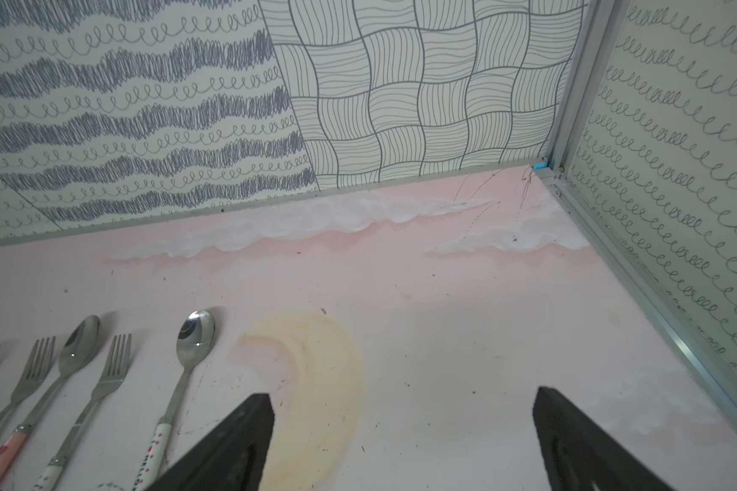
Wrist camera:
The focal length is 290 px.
**Straight-line distance, gripper fingertips to the spoon seen at <195, 338> (centimeters)? Just the number.**
26.9

**Relative to the gripper, is the matching fork seen at <116, 368> on the left?**
Yes.

**What's the depth to the matching fork seen at <116, 368> (centimeters)? Just the number.**
27.7

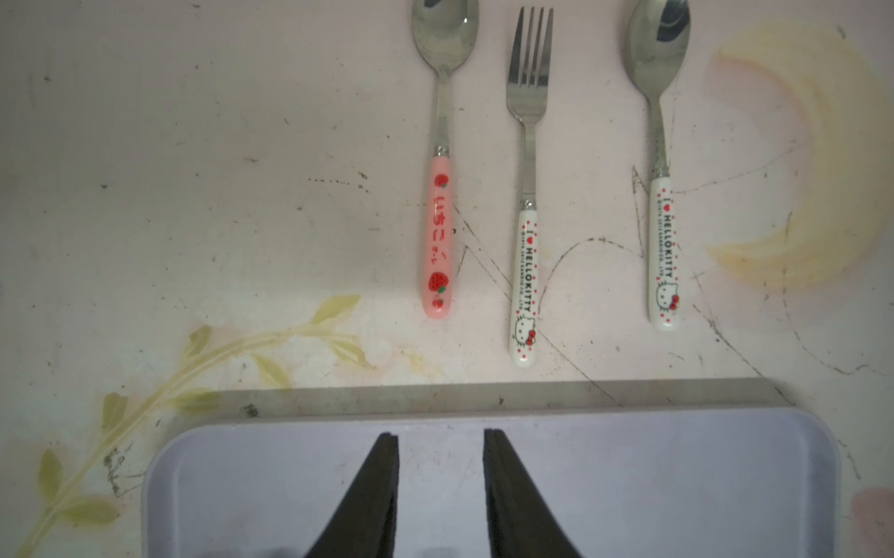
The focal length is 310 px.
**Straight-line distance, gripper fingertips to the white-handled fork (centimeters)? Just the number.**
18.4

